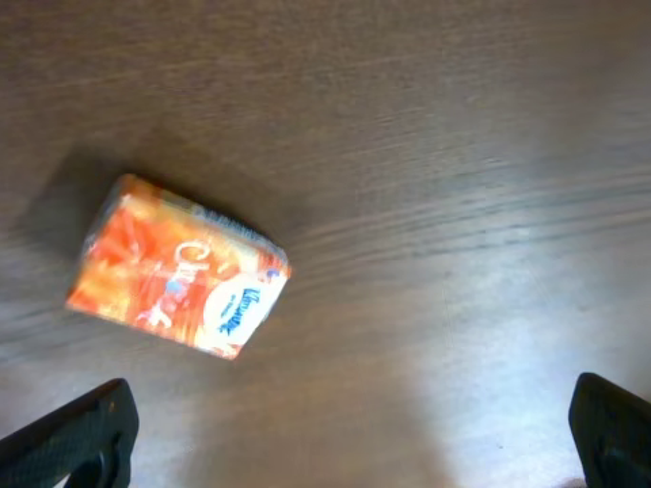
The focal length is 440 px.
Before I pick it up, is the orange packet wider than 10 centimeters? Format: JSON
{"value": false}
